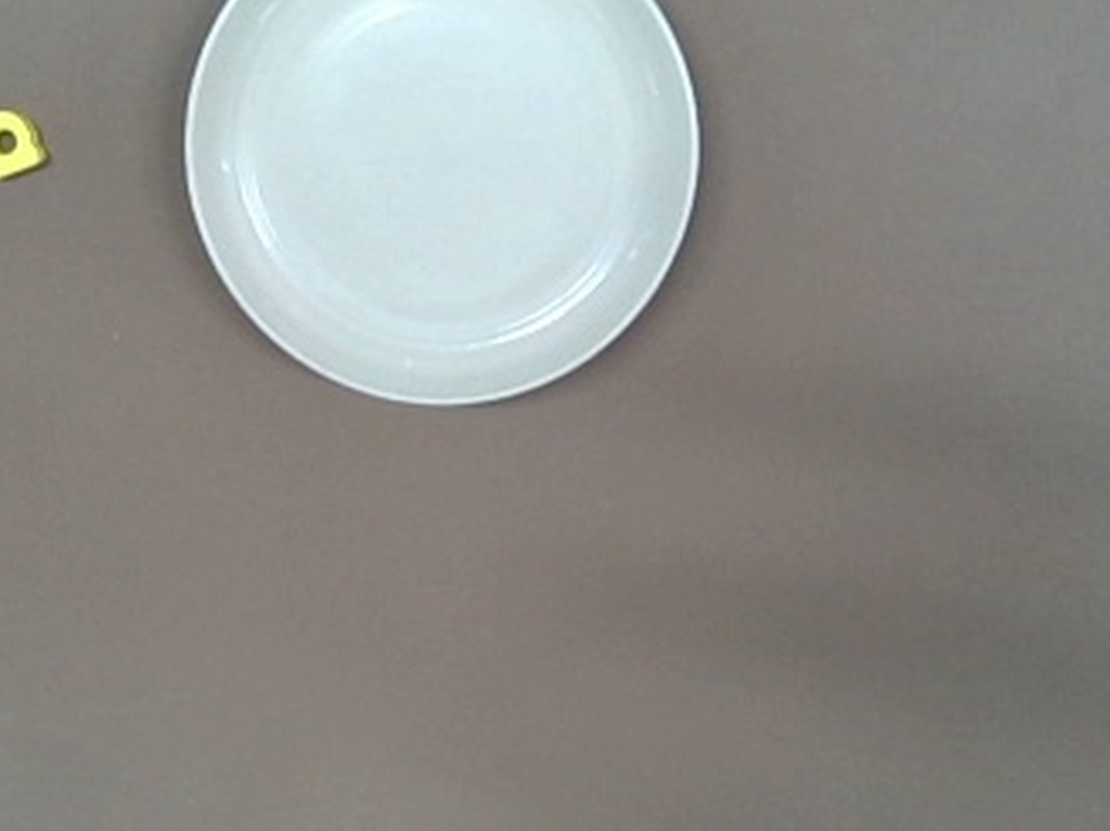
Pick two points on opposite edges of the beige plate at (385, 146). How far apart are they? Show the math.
True size ≈ 19.8 cm
Edges: (186, 146), (697, 146)
Size in pixels = 697 − 186 = 511 px
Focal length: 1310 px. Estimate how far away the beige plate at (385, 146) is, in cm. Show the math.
Depth = focal length × true size / size in pixels = 1310 × 19.8 / 511 = 50.8 cm
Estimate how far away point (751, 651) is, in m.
0.585
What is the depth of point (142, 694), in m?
0.608
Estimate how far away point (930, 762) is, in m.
0.597
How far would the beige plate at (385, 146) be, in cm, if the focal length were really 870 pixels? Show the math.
Depth = focal length × true size / size in pixels = 870 × 19.8 / 511 = 33.7 cm
